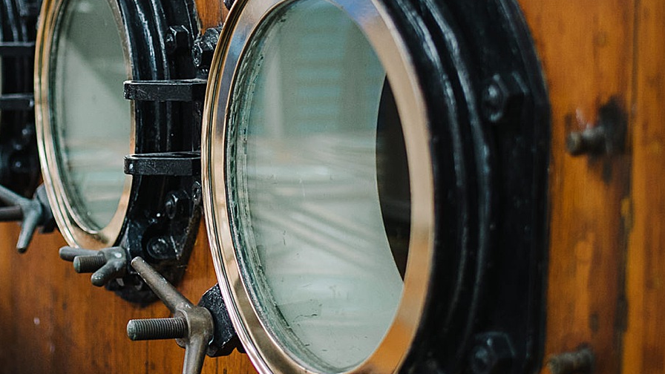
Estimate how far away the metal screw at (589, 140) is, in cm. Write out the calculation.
Endpoints: (565, 139), (607, 139)
True size ≈ 3.8 cm
Apparent size = 607 − 565 = 42 px
Focal length ≈ 1050 px
Distance from the camera = focal length × true size ÷ apparent size = 1050 × 3.8 ÷ 42 = 95.0 cm
